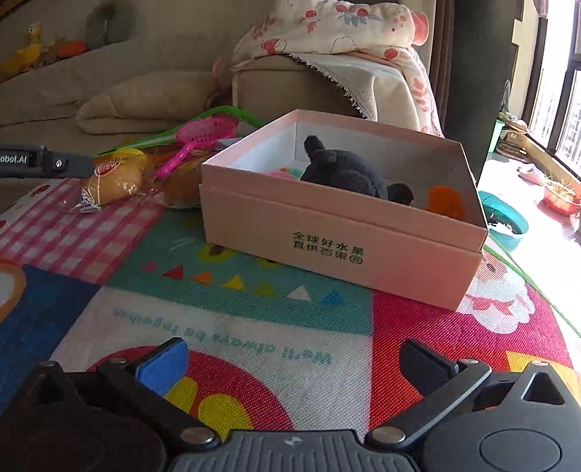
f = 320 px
Input: Estimate the camera's range to the orange pumpkin toy at (446, 200). Give it in centimeters.
Output: 24.8 centimetres
Input: I need to know which of pixel (471, 43) and the pink cardboard box at (340, 235) is farther from the camera.
Output: pixel (471, 43)
Input: Give an estimate of the distance between the colourful play mat at (244, 318) and the orange pumpkin toy at (446, 200). Give it in centimeters.
Output: 18.7 centimetres
Input: Let me know the depth of the black plush toy at (343, 172). Give it in centimeters.
Output: 21.6 centimetres
Input: Which sits further from the lens, pixel (263, 280) or pixel (132, 90)?
Output: pixel (132, 90)
Input: Find the distance between the colourful play mat at (244, 318) and the camera. Give it in centimeters.
Output: 19.3 centimetres
